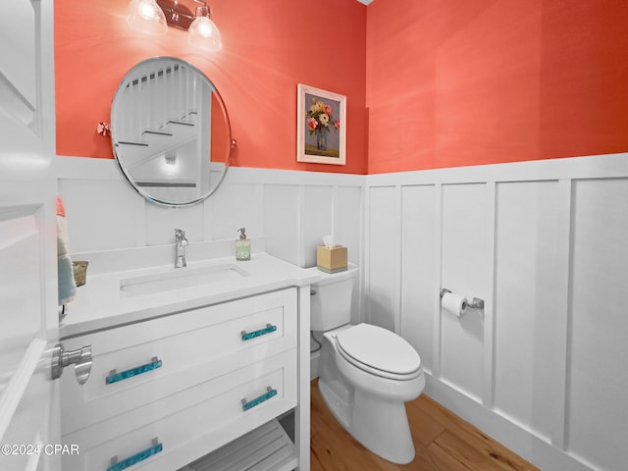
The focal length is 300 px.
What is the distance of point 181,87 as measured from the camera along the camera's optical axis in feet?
4.82

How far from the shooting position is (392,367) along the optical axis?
1.36 metres

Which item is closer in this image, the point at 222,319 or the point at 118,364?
the point at 118,364

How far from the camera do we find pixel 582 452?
4.17 feet

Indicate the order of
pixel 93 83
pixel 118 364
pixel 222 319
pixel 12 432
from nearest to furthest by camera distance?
pixel 12 432
pixel 118 364
pixel 222 319
pixel 93 83

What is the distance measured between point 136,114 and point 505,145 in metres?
1.73

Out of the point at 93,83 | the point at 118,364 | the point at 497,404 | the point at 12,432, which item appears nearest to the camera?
the point at 12,432

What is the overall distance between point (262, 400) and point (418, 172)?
1.49 m

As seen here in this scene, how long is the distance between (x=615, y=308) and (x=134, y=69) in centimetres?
221

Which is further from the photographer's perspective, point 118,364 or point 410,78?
point 410,78

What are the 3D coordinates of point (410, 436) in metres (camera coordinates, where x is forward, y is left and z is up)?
(1.50, -0.48, -0.99)

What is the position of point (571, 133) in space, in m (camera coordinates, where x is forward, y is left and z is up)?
(1.27, -1.07, 0.42)

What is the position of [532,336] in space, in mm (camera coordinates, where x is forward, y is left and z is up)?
(1408, -1010, -465)

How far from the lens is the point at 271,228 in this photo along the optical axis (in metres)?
1.81

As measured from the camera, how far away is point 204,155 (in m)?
1.55

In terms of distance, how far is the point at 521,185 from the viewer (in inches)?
55.8

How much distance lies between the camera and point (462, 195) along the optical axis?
1650 millimetres

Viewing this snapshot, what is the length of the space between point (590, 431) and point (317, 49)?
239 centimetres

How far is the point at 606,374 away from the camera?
1197mm

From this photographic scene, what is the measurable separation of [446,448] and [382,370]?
598mm

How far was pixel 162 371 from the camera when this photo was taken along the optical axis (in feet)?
3.16

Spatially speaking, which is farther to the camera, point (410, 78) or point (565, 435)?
point (410, 78)

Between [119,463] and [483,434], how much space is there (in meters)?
1.65
